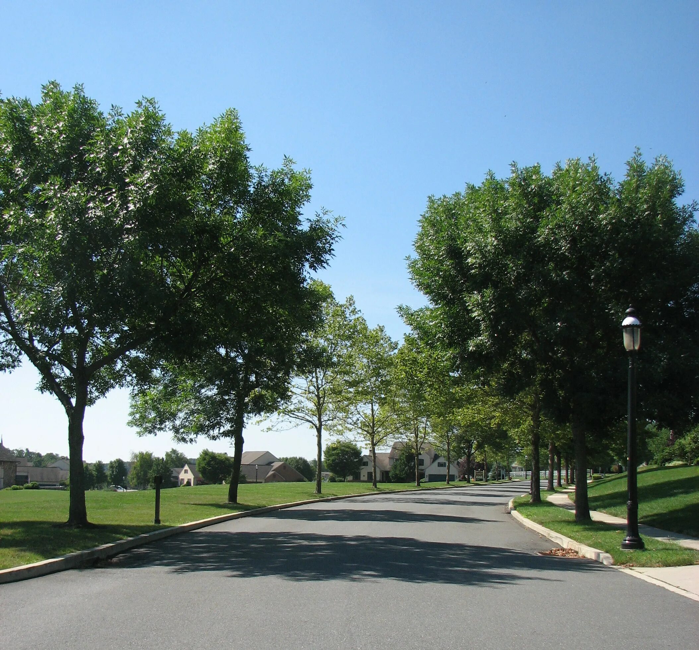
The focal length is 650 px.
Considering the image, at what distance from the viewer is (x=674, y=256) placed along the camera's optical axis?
16.8 metres

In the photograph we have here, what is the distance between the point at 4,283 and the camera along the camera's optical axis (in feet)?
48.1

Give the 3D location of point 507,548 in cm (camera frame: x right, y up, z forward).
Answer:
(335, -475, 1391)

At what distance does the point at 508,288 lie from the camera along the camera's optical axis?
56.5 ft

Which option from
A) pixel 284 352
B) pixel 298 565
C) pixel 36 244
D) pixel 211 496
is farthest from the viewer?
pixel 211 496

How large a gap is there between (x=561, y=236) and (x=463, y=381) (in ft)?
25.8

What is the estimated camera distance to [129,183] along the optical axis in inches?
554

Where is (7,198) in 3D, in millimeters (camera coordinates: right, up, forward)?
(-7559, 2791, 14469)

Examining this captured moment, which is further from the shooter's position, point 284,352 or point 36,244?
point 284,352

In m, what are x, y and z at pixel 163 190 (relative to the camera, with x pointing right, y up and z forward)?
(-3.81, 2.76, 13.40)

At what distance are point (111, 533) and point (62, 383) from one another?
561 cm

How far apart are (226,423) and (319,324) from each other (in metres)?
7.66

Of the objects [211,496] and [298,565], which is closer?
[298,565]

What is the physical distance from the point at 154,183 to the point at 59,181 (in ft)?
6.33

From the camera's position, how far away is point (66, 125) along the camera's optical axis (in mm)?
14258

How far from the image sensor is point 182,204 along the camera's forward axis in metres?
14.0

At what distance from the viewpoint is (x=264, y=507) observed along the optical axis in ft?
83.5

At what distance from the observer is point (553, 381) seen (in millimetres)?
18219

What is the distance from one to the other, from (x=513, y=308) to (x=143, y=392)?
36.5ft

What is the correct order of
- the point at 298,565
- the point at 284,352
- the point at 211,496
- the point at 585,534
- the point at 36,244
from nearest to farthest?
the point at 298,565 → the point at 36,244 → the point at 585,534 → the point at 284,352 → the point at 211,496

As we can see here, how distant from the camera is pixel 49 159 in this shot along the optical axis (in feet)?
47.3

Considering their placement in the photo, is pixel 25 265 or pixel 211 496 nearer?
pixel 25 265

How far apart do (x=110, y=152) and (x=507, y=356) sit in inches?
464
